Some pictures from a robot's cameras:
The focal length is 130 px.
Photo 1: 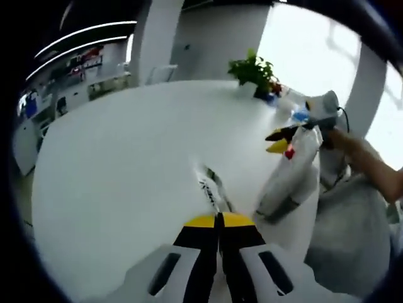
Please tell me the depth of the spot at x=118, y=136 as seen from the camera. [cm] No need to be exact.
Approx. 33 cm
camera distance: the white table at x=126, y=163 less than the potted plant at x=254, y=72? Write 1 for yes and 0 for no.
1
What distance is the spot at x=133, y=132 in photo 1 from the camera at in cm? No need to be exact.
Approx. 35 cm
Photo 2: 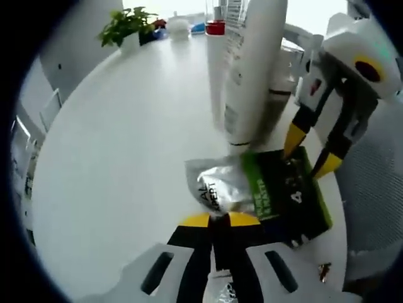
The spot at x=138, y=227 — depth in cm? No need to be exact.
Approx. 12 cm
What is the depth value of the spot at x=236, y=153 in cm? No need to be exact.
Approx. 15 cm
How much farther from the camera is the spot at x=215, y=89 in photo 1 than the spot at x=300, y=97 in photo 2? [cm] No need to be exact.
82 cm
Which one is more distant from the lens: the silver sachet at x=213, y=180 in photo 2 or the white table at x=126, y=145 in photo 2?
The white table
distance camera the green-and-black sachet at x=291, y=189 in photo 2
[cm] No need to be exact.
Approx. 13 cm
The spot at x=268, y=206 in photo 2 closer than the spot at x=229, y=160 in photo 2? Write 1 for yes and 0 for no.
1
